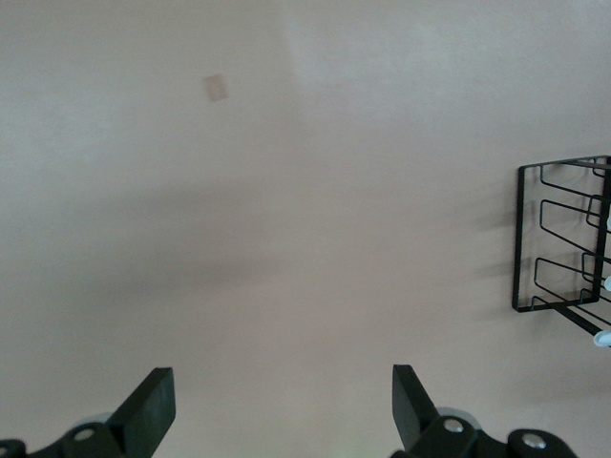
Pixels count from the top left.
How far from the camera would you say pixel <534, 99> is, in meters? 0.491m.
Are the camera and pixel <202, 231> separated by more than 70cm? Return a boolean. False
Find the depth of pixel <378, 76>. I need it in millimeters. 472mm.
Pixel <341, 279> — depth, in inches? 21.6in.
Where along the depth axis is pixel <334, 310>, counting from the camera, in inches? 22.2in.
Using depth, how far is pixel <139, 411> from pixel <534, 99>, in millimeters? 567mm.
